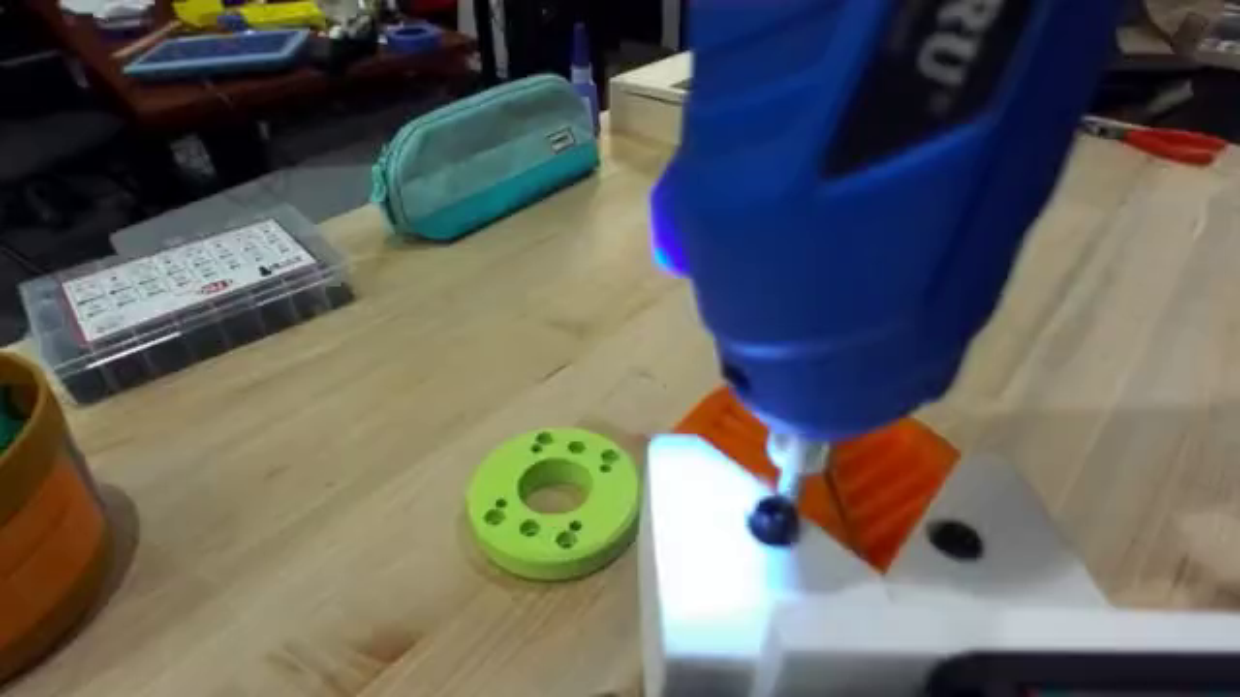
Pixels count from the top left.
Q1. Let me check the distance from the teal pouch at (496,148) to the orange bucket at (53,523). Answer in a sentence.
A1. The real-world distance between the teal pouch at (496,148) and the orange bucket at (53,523) is approximately 44.4 cm.

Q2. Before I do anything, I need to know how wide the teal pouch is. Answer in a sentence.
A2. To fit around the teal pouch, the fingers should spread 10.0 cm.

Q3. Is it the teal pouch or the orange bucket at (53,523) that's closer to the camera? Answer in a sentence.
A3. Depth-wise, of the teal pouch and the orange bucket at (53,523), the nearer is the orange bucket.

